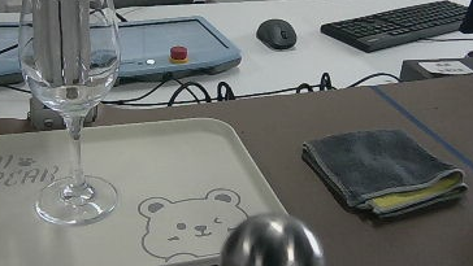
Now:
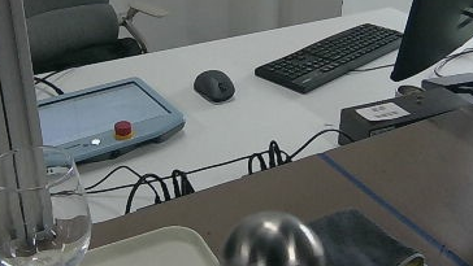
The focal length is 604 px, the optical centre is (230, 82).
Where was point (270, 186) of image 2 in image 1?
[314, 104]
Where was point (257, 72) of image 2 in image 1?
[323, 28]
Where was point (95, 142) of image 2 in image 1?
[150, 61]
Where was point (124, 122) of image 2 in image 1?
[180, 47]
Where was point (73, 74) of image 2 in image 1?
[141, 11]
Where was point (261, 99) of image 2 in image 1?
[323, 52]
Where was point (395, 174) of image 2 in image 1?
[448, 111]
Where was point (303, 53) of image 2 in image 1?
[373, 18]
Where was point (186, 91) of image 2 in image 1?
[248, 37]
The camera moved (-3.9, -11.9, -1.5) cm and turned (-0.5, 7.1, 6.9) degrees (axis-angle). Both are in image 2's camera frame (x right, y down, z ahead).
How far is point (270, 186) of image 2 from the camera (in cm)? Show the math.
In image 1: (314, 104)
Lens distortion: small
Corrected for the turn = (314, 104) rotated by (0.5, -7.1, -6.9) degrees = (240, 93)
Disparity in y = 93 - 186 = -93 px
Pixels from centre = 93 - 82 = 11 px
Depth = (focal length * move down - pixels from centre * move ahead) / disparity = (604 * (-11.9) - 11 * (-1.5)) / (-93) = (-7187.6 - (-16.5)) / (-93) = -7171.1 / (-93) = 77.1 cm
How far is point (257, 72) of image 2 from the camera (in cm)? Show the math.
In image 1: (323, 28)
Lens distortion: small
Corrected for the turn = (323, 28) rotated by (0.5, -7.1, -6.9) degrees = (240, 17)
Disparity in y = 17 - 72 = -55 px
Pixels from centre = 17 - 82 = -65 px
Depth = (focal length * move down - pixels from centre * move ahead) / disparity = (604 * (-11.9) - (-65) * (-1.5)) / (-55) = (-7187.6 - 97.5) / (-55) = -7285.1 / (-55) = 132.5 cm
